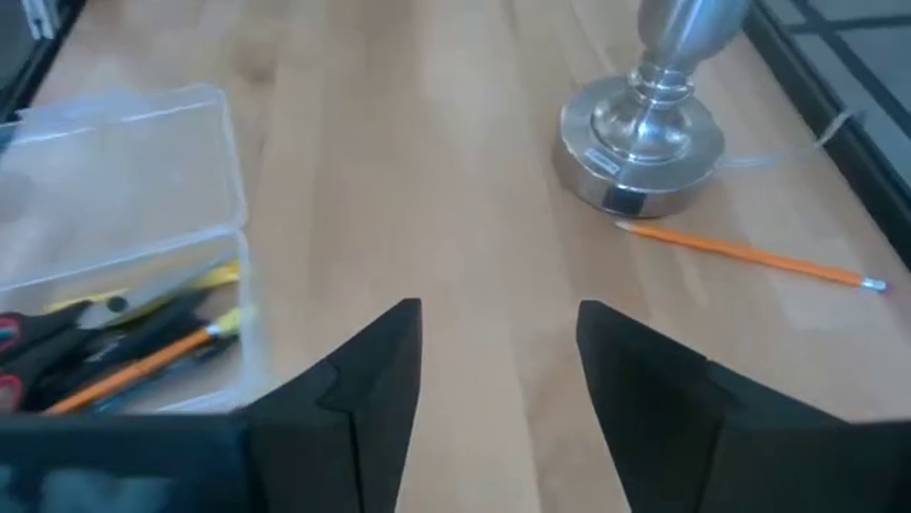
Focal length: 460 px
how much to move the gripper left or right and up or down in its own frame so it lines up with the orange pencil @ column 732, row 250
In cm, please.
The in-plane displacement from the gripper axis to the orange pencil @ column 732, row 250 amounts to 19.3 centimetres to the right and 5.8 centimetres down.
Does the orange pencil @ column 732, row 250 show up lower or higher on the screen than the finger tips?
In the photo, the orange pencil @ column 732, row 250 appears higher than the finger tips.
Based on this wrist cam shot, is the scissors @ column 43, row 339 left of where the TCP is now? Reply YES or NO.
YES
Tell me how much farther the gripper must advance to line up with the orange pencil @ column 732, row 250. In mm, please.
The fingertips would draw level with the orange pencil @ column 732, row 250 after a forward move of 221 millimetres.
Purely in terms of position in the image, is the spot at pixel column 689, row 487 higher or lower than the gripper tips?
The spot at pixel column 689, row 487 is lower in the image.
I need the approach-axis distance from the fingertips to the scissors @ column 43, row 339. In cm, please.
Looking down the gripper's axis, the fingertips are behind the scissors @ column 43, row 339 by 14.6 centimetres.
